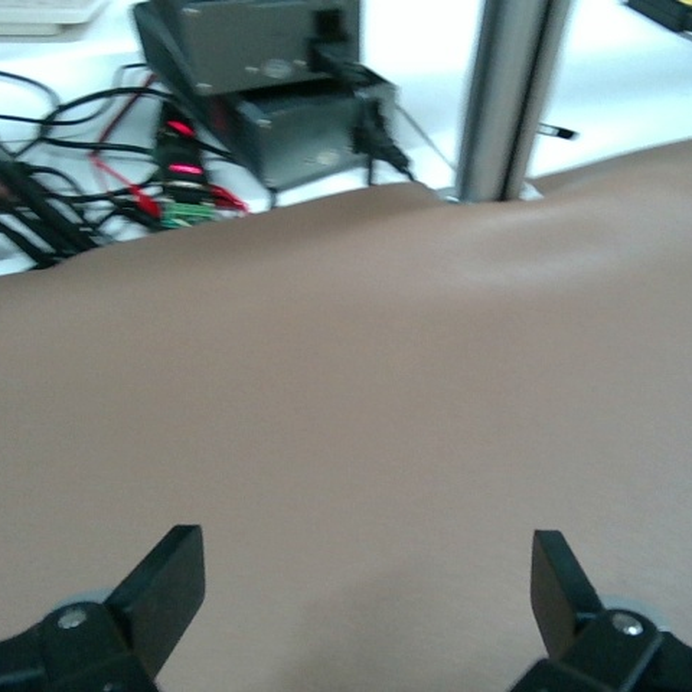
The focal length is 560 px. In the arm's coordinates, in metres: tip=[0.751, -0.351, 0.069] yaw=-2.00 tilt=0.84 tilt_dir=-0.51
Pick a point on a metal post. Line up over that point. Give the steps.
Metal post: at (512, 92)
Going straight down, the gripper lands at: (364, 634)
Error right in the picture ≈ 0.079 m
Error up in the picture ≈ 0.281 m
Picture right, in the arm's axes = (cos(yaw), sin(yaw)) = (cos(-2.00), sin(-2.00)) = (-0.416, -0.909)
Picture up, in the arm's axes = (-sin(yaw), cos(yaw)) = (0.909, -0.416)
Move = error right · picture right + error up · picture up = 0.079 · (-0.416, -0.909) + 0.281 · (0.909, -0.416) = (0.223, -0.189) m
New position = tip + move = (0.751, -0.351) + (0.223, -0.189) = (0.974, -0.540) m
Length of the move = √(0.223² + (-0.189)²) = 0.292 m
Lined up to begin with (within 0.02 m)? 0.292 ≥ 0.02, so no
